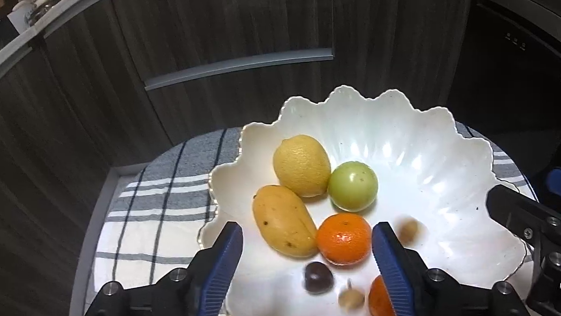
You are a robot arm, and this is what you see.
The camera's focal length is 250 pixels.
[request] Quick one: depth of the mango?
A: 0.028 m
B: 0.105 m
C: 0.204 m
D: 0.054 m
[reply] C
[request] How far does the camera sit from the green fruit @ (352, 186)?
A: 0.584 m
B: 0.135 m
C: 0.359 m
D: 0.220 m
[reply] D
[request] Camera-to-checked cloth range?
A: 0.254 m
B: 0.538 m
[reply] A
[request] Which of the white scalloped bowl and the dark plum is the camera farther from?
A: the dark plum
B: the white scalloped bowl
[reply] B
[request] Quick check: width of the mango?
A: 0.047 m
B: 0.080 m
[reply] A
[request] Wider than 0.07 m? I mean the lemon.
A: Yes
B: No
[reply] B
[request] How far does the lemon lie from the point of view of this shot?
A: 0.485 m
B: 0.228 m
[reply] B
